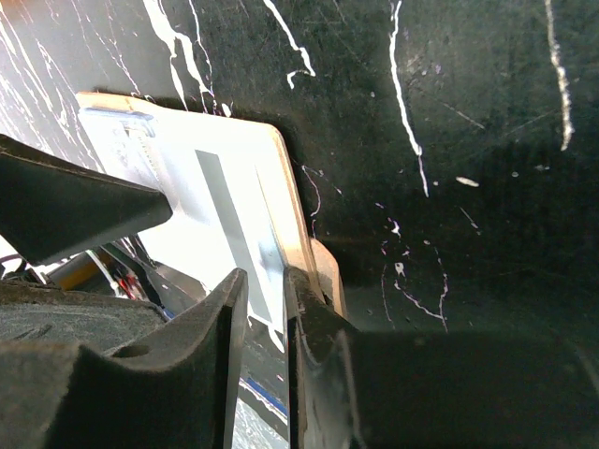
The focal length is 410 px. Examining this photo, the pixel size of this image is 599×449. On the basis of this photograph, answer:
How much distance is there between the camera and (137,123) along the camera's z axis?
6.65 inches

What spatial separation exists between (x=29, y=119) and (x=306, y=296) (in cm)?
37.4

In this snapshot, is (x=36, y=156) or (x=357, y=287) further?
(x=36, y=156)

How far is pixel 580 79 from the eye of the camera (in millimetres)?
61

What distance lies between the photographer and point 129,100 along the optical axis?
0.175 metres

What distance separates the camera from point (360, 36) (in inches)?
3.27

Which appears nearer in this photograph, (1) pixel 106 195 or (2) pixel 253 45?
(2) pixel 253 45

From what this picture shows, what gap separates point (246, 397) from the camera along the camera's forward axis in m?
0.326

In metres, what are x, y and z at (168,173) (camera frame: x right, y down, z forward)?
(-0.056, -0.022, 0.173)

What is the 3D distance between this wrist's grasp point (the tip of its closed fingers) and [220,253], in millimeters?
39

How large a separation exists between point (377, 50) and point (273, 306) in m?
0.118

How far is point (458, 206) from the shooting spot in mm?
89

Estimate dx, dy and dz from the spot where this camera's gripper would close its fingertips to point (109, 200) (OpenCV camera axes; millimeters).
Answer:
(-73, -30, 32)

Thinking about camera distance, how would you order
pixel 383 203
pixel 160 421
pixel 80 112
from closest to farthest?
pixel 160 421, pixel 383 203, pixel 80 112

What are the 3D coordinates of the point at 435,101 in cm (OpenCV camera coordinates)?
(2.6, -2.4, 7.9)

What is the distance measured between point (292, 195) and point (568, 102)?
74 mm

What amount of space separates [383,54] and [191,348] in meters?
0.068

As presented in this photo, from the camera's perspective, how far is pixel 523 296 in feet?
0.292

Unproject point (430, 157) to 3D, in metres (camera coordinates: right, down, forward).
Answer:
(0.028, -0.014, 0.087)

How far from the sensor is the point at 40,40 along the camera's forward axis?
223 millimetres

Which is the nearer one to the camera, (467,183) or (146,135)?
(467,183)

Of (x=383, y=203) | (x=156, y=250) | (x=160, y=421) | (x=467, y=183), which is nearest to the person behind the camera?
(x=160, y=421)

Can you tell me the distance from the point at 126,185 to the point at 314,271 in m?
0.100

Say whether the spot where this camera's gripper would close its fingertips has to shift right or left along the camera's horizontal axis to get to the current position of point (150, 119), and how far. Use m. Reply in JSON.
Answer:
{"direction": "left", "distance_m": 0.047}

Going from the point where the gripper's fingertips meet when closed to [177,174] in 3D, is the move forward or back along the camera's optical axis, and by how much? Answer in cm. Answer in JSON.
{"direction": "forward", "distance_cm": 1.9}

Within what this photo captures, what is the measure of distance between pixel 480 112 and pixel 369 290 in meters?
0.069

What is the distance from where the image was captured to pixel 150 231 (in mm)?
230
